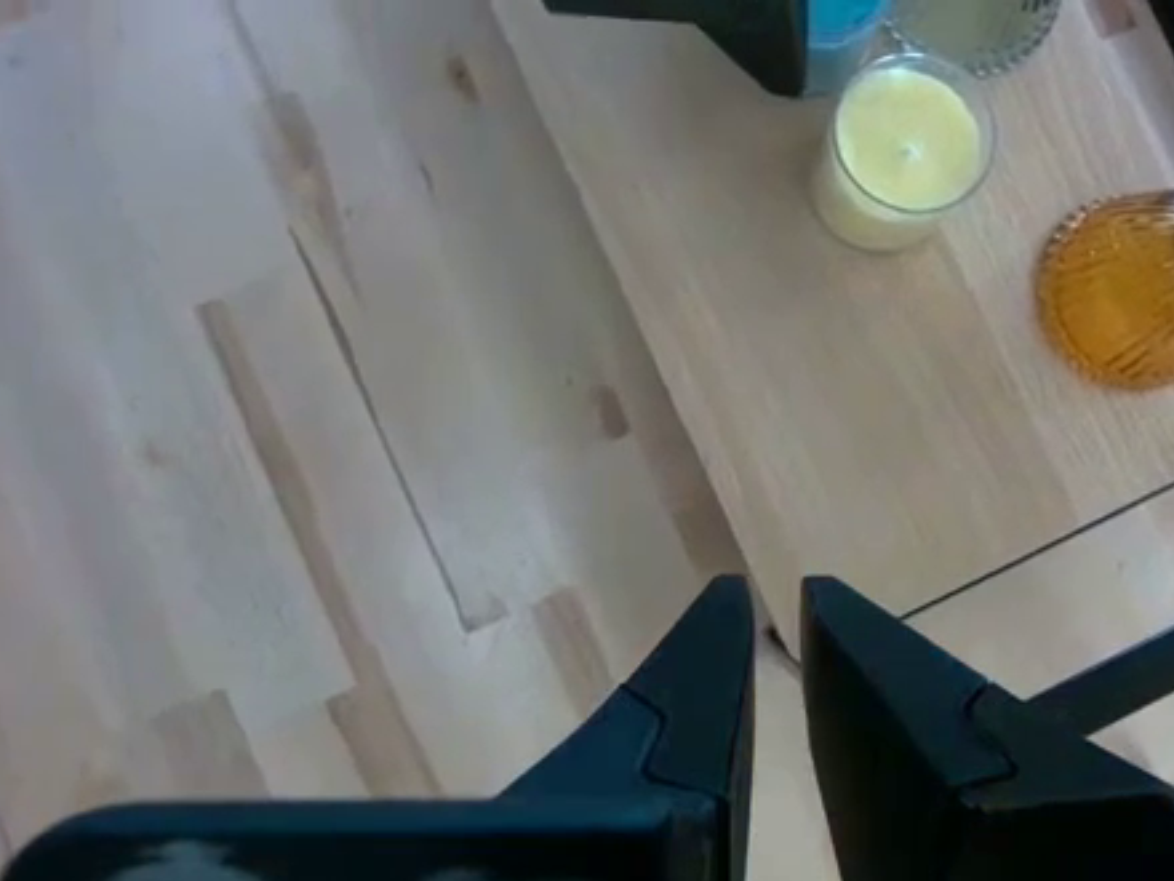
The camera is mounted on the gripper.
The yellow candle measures 4.8cm across.
